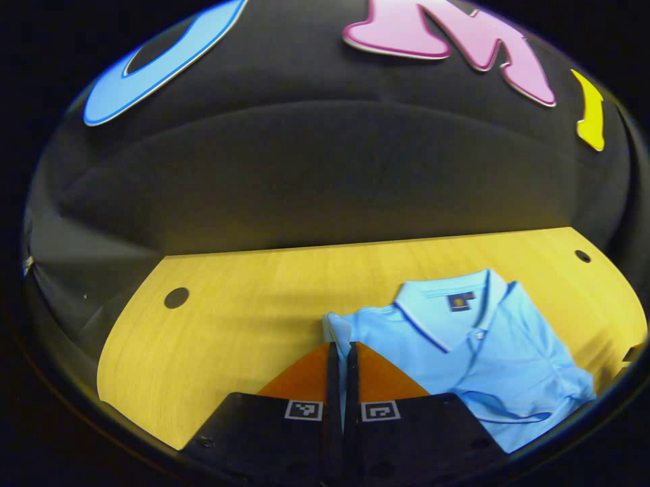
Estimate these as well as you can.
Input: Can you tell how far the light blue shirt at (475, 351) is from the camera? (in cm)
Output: Close to 16.8 cm.
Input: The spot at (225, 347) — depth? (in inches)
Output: It's 8.0 in away.
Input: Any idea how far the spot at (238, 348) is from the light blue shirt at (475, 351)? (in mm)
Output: Best guess: 262 mm.
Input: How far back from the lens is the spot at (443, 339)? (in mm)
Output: The spot at (443, 339) sits about 193 mm away.
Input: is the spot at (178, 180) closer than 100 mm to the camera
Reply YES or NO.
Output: NO.
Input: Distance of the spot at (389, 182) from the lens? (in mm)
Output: The depth is 251 mm.
